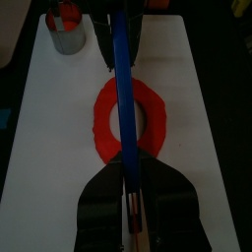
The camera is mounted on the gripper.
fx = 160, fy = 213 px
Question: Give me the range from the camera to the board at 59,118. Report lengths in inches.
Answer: 9.2 in.

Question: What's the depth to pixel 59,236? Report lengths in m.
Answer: 0.182 m.

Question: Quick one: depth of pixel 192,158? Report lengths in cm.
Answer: 22.0 cm.

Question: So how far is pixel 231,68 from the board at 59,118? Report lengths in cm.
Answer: 30.9 cm.

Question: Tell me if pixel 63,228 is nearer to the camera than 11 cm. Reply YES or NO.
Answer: NO.

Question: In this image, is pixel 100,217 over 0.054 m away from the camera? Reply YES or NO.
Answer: YES.

